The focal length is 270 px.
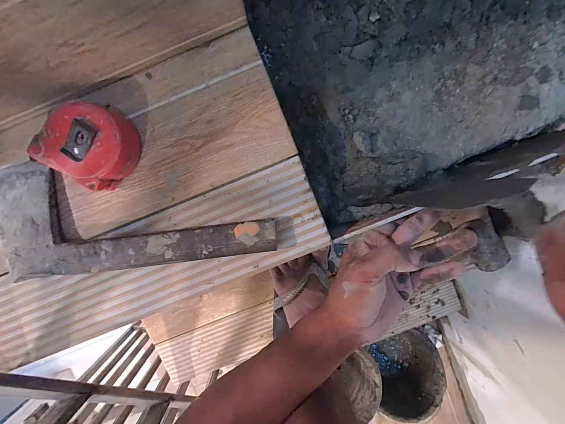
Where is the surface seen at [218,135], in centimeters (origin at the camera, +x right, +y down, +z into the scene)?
(-6.5, -7.8, 27.4)

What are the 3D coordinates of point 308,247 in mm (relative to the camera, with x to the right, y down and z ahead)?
(28, 38, 286)

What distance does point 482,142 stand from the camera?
1.079ft

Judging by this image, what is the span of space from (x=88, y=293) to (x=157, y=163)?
16.3 cm

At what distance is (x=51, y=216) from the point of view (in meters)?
0.28

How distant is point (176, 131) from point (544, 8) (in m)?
0.43

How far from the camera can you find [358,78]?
0.31 metres

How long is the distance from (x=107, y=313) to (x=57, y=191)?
0.14m

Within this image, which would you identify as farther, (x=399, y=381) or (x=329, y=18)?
(x=399, y=381)

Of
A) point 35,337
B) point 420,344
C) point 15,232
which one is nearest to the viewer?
point 15,232

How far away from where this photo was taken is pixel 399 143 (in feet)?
1.06

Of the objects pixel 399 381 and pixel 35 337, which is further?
pixel 399 381

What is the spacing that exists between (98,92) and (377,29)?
29.8cm

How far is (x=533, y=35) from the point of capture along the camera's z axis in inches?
12.09

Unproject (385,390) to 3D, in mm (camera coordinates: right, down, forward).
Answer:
(402, 694, 1039)

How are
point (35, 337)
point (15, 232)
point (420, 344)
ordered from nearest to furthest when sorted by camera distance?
point (15, 232) → point (35, 337) → point (420, 344)

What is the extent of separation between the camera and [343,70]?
0.992 feet

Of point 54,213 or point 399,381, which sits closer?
point 54,213

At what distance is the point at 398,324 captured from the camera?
0.81 metres

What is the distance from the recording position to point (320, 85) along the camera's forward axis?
1.003 feet

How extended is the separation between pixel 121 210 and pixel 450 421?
153.0cm

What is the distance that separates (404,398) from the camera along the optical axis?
3.281 ft

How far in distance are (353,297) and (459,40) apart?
0.31 meters
